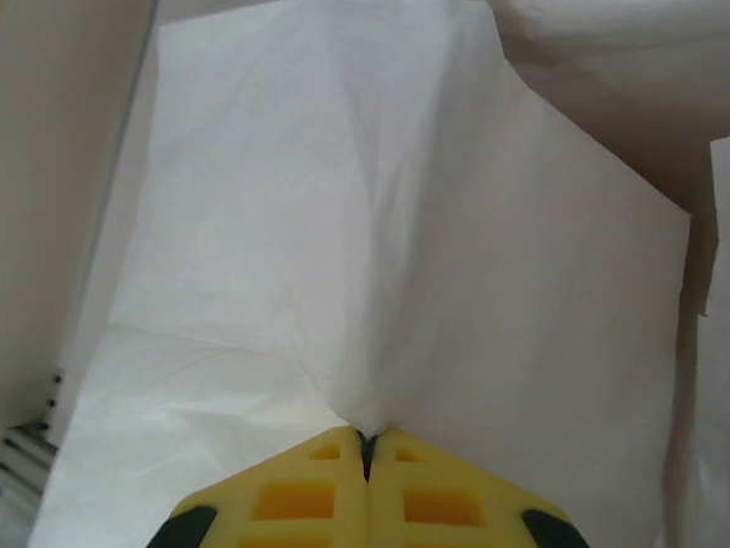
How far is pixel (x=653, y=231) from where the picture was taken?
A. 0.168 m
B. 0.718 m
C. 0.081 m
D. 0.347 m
A.
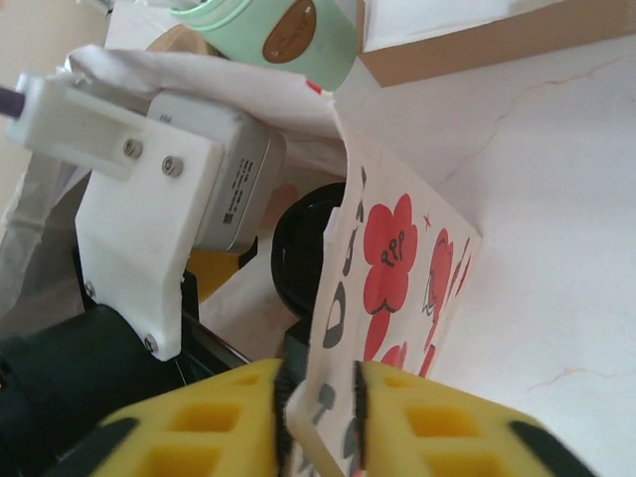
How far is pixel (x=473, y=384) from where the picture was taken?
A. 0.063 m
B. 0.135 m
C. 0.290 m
C.
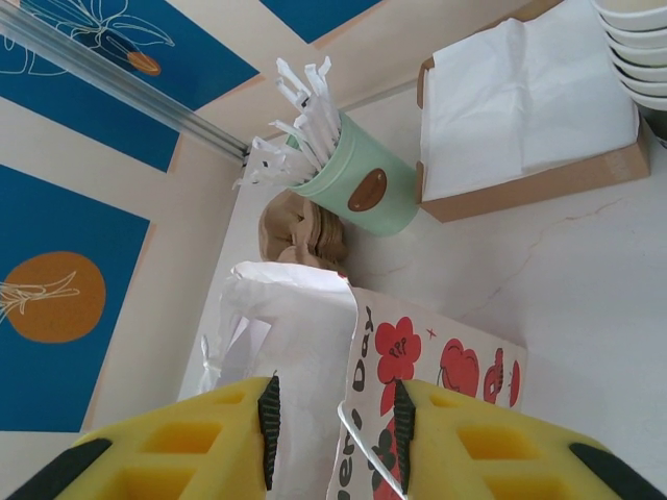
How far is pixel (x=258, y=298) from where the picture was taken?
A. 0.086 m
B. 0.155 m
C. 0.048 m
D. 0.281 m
D.
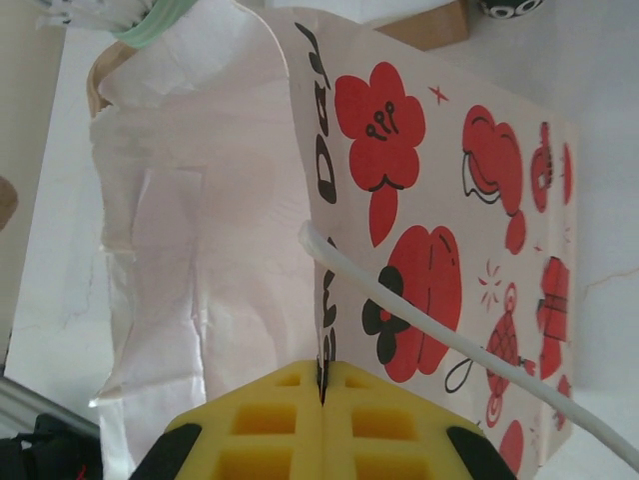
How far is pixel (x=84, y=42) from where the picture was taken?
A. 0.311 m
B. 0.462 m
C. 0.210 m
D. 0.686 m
D.
